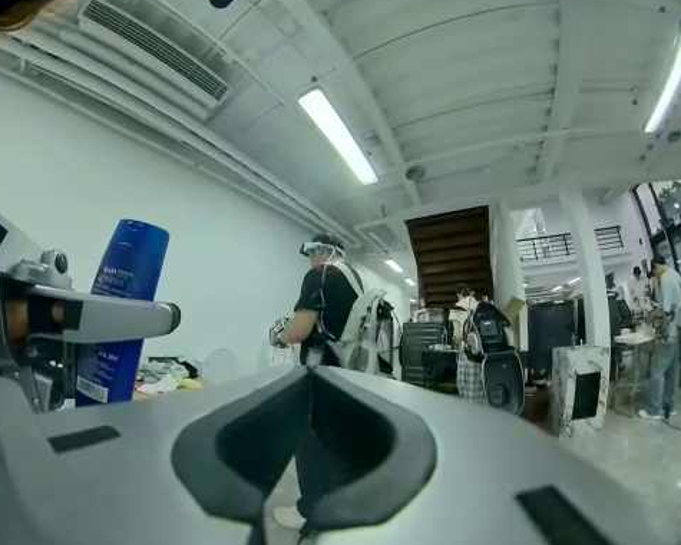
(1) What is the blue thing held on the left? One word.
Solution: Bottle
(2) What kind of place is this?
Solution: An indoor workshop or lab
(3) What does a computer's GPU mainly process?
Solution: Graphics and parallel calculations
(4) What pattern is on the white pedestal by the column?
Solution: It has a marble-like pattern of dark veins on white.
(5) distance from camera to the bottle at (x=135, y=263) in metres?
Solution: 0.13 m
